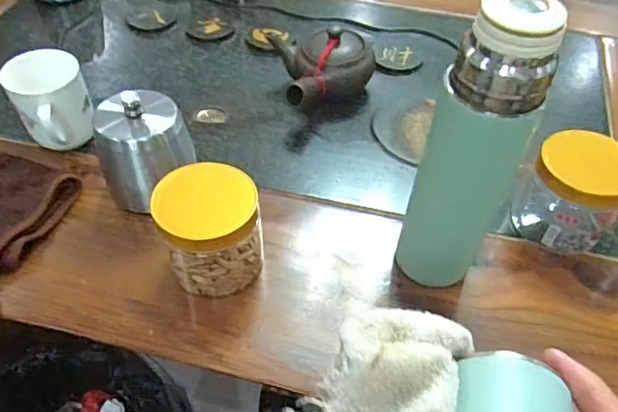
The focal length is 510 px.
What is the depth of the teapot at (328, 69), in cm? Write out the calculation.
Endpoints: (271, 45), (372, 45)
Physical size ≈ 11.7 cm
Size in pixels = 372 − 271 = 101 px
Distance = focal length × physical size / size in pixels = 510 × 11.7 / 101 = 59.1 cm
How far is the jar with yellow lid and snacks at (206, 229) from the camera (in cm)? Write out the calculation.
Endpoints: (205, 162), (205, 297)
Physical size ≈ 11.2 cm
Size in pixels = 297 − 162 = 135 px
Distance = focal length × physical size / size in pixels = 510 × 11.2 / 135 = 42.3 cm
